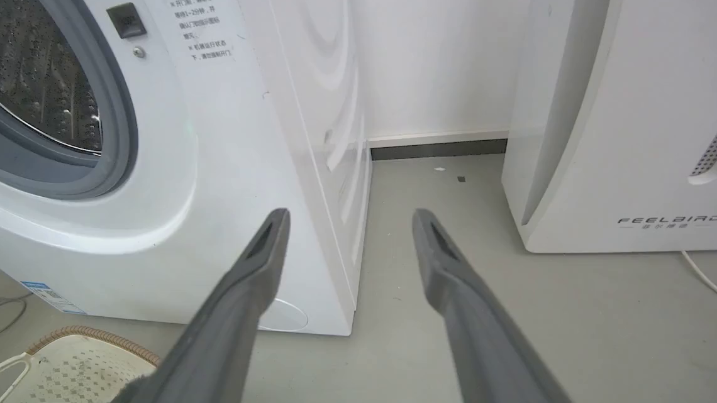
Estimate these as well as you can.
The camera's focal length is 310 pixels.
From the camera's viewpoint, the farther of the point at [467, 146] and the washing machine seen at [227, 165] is the point at [467, 146].
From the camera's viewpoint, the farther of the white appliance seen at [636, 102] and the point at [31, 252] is the point at [31, 252].
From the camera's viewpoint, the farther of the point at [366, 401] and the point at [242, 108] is the point at [366, 401].
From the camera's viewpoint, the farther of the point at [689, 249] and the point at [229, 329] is the point at [689, 249].
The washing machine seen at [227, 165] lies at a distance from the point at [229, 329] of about 23 cm.
